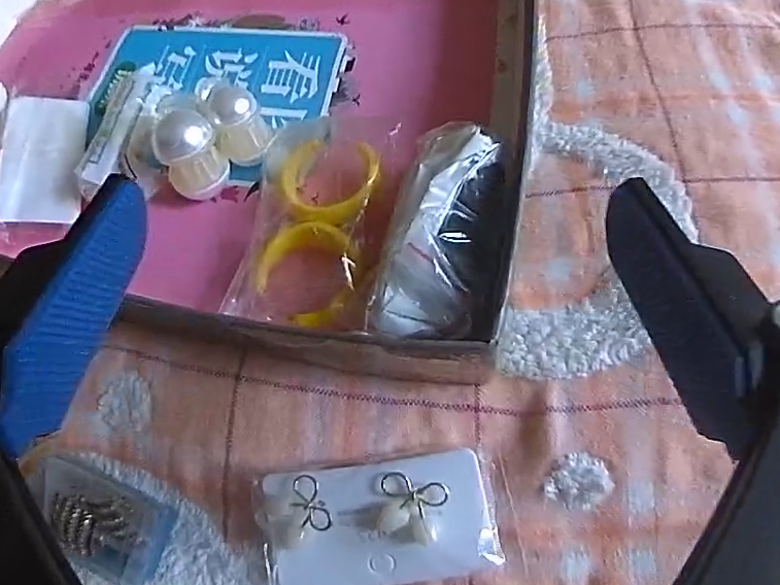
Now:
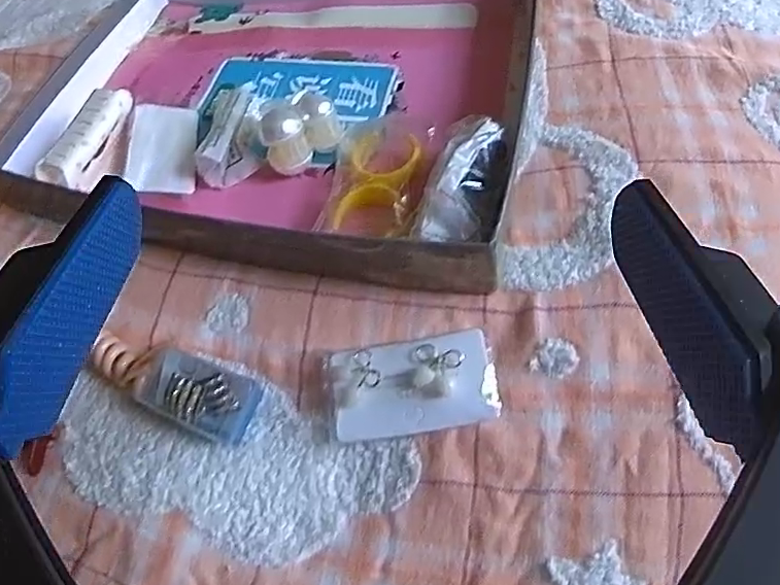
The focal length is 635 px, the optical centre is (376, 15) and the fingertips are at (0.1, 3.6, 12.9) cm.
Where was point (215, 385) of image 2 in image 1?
[110, 515]
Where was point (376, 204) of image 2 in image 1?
[318, 251]
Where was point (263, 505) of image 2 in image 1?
out of view
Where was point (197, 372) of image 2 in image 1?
[87, 492]
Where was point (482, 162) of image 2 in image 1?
[470, 198]
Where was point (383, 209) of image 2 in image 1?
[328, 262]
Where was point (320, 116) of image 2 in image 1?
[238, 119]
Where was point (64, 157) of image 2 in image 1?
out of view
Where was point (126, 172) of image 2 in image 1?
out of view
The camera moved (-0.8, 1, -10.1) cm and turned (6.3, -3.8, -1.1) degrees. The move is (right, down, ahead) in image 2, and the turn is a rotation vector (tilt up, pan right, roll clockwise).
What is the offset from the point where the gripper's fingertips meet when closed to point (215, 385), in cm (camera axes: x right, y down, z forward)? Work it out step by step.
Same point in image 1: (110, 515)
Lens distortion: too large to triangulate
Depth ≈ 22.1 cm
Right of the camera ≈ -6.6 cm
Down from the camera ≈ 15.1 cm
From the fingertips = (right, down, depth) - fingertips = (-6.6, 15.1, 22.1) - (0.1, 3.6, 12.9) = (-6.7, 11.5, 9.2) cm
Between the fingers? no
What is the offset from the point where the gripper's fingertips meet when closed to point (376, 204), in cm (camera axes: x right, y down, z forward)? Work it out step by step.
Same point in image 1: (318, 251)
Lens distortion: small
Corrected for the turn = (318, 251) rotated by (-6.3, 3.8, 1.1) degrees = (353, 332)
Parallax in y = 332 - 204 = 128 px
Pixels from centre = 332 - 15 = 317 px
Depth = (focal length · move down - pixels from centre · move ahead) / parallax = (635 · 1 - 317 · (-10.1)) / 128 = (635 - (-3201.7)) / 128 = 3836.7 / 128 = 30.0 cm
Right of the camera ≈ 0.0 cm
Down from the camera ≈ 9.2 cm
From the fingertips = (right, down, depth) - fingertips = (0.0, 9.2, 30.0) - (0.1, 3.6, 12.9) = (-0.1, 5.6, 17.1) cm
Between the fingers? no
